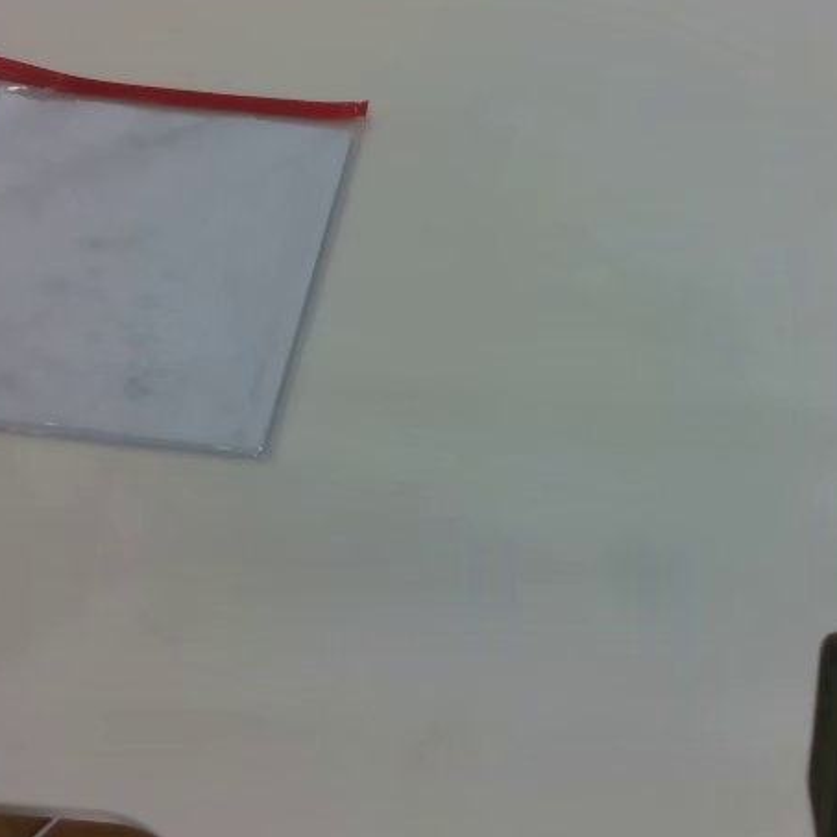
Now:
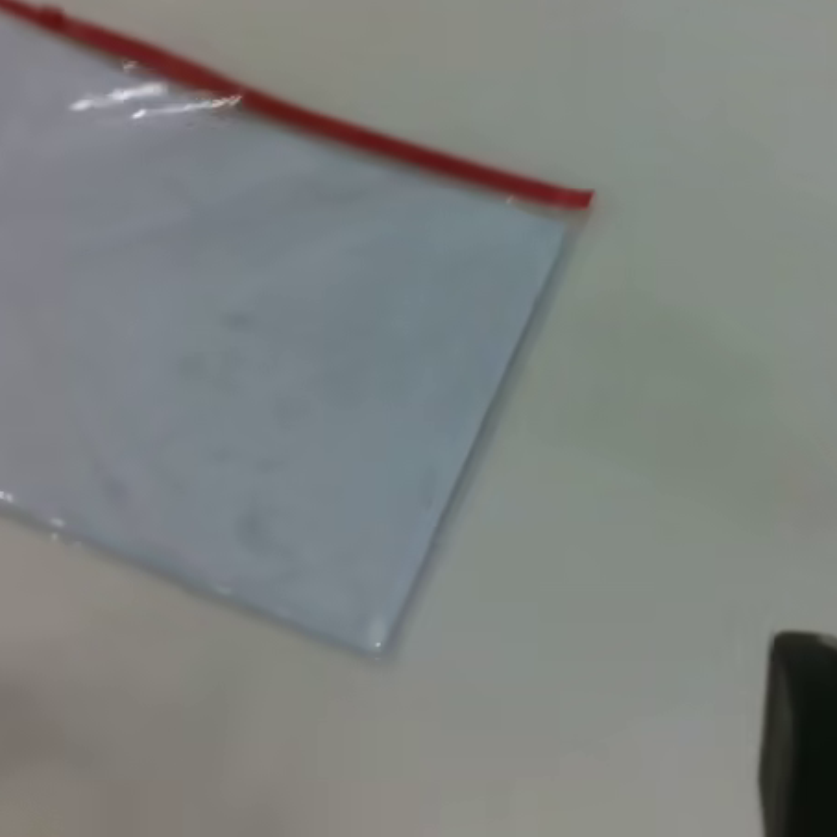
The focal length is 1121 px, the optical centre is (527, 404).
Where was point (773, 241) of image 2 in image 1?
[515, 120]
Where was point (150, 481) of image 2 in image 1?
[39, 367]
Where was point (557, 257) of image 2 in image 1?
[348, 157]
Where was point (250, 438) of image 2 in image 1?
[119, 322]
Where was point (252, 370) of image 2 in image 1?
[110, 275]
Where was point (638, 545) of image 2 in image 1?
[453, 340]
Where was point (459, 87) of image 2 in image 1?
[242, 53]
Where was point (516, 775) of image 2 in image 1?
[389, 508]
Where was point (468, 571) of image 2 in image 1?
[322, 382]
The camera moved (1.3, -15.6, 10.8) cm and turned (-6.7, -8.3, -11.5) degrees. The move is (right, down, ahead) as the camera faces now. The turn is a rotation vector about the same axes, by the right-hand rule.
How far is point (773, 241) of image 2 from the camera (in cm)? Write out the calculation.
Same point in image 1: (515, 120)
Lens distortion: small
Corrected for the turn = (515, 120) rotated by (6.7, 8.3, 11.5) degrees = (754, -8)
Parallax in y = -8 - 241 = -249 px
Pixels from centre = -8 - 404 = -412 px
Depth = (focal length * move down - pixels from centre * move ahead) / parallax = (1121 * (-15.6) - (-412) * 10.8) / (-249) = (-17487.6 - (-4449.6)) / (-249) = -13038 / (-249) = 52.4 cm
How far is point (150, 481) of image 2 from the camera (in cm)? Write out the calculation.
Same point in image 1: (39, 367)
Lens distortion: small
Corrected for the turn = (39, 367) rotated by (6.7, 8.3, 11.5) degrees = (244, 163)
Parallax in y = 163 - 481 = -318 px
Pixels from centre = 163 - 404 = -241 px
Depth = (focal length * move down - pixels from centre * move ahead) / parallax = (1121 * (-15.6) - (-241) * 10.8) / (-318) = (-17487.6 - (-2602.8)) / (-318) = -14884.8 / (-318) = 46.8 cm
